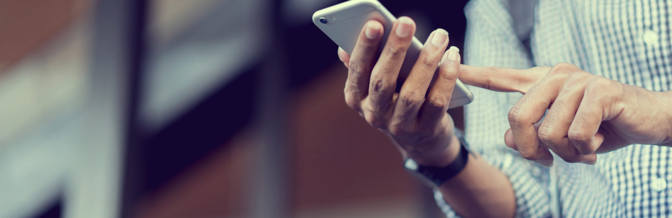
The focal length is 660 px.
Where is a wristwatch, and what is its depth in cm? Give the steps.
Pixel: (441, 171)
Opposite edges: (418, 177), (470, 151)
Span in pixels = sqrt((470 - 418)^2 + (177 - 151)^2) = 58 px
Physical span ≈ 6.2 cm
Distance from the camera = focal length * physical span / span in pixels = 660 * 6.2 / 58 = 70.6 cm
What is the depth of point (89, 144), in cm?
85.1
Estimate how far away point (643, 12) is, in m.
0.675
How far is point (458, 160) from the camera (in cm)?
68.7
